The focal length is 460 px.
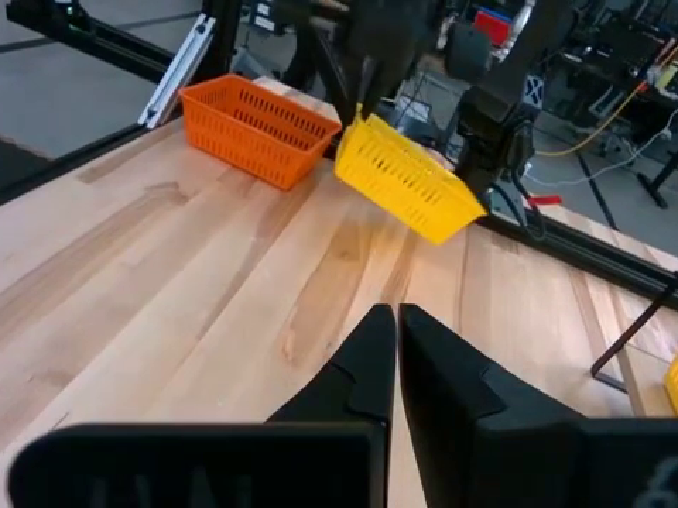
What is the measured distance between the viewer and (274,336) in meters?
0.337

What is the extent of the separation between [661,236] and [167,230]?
11.389 feet

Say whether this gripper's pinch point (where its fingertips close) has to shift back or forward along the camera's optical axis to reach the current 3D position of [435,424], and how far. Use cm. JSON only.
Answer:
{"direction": "back", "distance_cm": 3.4}

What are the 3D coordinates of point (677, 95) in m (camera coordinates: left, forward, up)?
(-2.486, 3.242, 1.168)

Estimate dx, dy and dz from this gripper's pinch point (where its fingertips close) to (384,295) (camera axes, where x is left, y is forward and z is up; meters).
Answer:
(-0.025, 0.303, -0.019)

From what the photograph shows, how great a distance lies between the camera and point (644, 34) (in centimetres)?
311.2

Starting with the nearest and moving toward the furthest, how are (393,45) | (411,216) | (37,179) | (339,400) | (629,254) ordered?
1. (339,400)
2. (393,45)
3. (37,179)
4. (411,216)
5. (629,254)

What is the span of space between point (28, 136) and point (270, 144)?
5.647 ft

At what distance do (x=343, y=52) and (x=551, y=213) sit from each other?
428mm

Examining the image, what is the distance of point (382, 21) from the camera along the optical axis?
33.0 cm

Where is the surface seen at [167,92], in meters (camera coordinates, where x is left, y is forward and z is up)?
(0.187, 0.514, 0.177)

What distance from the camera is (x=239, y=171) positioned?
0.498 metres

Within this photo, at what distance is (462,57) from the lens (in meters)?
0.369

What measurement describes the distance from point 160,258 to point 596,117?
13.157ft

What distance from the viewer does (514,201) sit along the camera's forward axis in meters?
0.598

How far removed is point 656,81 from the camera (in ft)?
10.529

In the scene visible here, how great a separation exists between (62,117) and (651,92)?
375.1 centimetres

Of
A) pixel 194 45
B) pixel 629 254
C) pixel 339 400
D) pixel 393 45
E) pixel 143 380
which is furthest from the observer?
pixel 629 254

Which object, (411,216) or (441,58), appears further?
(411,216)

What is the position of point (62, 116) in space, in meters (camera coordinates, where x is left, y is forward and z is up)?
(1.133, 1.941, 0.566)

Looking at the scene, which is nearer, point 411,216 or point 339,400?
point 339,400

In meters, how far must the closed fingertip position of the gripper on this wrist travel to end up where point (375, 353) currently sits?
0.032

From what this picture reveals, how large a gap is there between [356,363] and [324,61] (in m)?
0.522

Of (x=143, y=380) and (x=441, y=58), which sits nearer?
(x=143, y=380)

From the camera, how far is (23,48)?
90.06 inches

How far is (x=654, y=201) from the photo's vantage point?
3.538m

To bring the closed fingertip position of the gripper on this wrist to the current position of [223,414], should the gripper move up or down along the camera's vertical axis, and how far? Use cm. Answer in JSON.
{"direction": "down", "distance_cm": 7.7}
